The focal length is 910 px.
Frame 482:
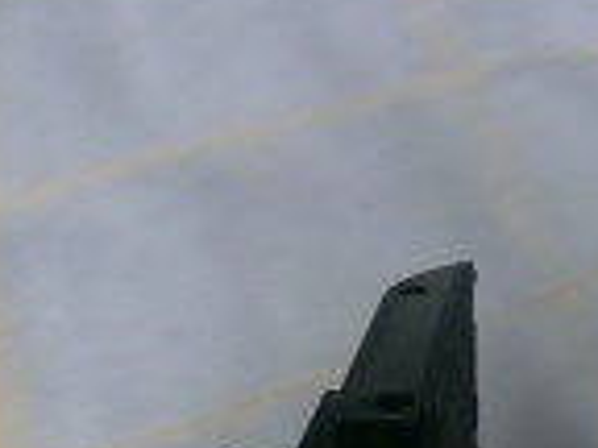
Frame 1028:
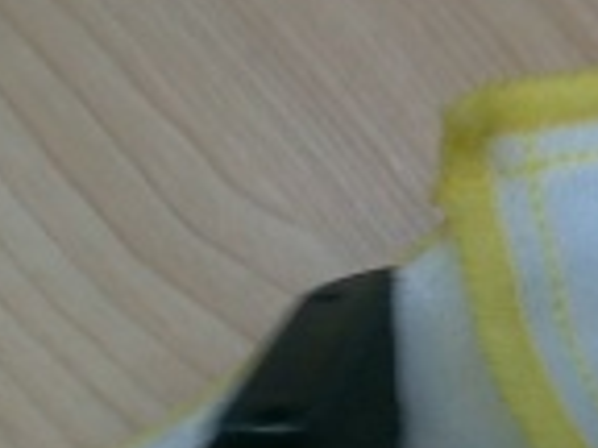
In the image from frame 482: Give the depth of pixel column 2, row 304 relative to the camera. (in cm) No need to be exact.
15 cm.

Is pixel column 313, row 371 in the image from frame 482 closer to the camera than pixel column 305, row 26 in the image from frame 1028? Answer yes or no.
Yes.

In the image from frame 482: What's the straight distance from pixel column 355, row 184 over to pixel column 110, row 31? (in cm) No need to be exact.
5 cm.

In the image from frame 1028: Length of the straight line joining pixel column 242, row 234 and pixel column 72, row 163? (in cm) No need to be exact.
3 cm.

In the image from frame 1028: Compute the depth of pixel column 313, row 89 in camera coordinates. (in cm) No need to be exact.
16 cm.

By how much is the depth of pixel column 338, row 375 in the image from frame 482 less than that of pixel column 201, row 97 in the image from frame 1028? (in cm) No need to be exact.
3 cm.

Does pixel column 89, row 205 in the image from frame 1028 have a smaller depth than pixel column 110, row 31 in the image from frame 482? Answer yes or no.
Yes.

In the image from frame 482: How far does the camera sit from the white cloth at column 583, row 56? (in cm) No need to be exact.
16 cm.

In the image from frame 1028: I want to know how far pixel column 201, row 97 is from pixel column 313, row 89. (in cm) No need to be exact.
2 cm.

